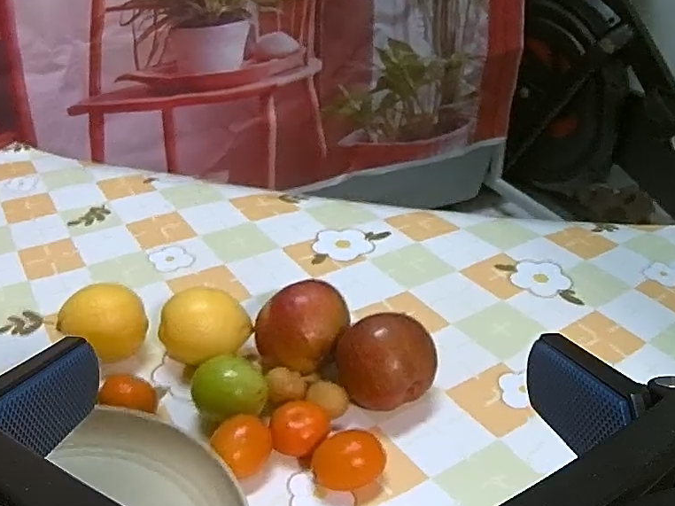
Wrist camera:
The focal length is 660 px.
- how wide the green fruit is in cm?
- Something like 4.6cm.
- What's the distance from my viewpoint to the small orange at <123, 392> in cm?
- Around 38.9cm.
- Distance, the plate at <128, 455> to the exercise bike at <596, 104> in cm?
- It comes to 126.7cm.
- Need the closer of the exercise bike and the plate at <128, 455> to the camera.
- It looks like the plate is nearer.
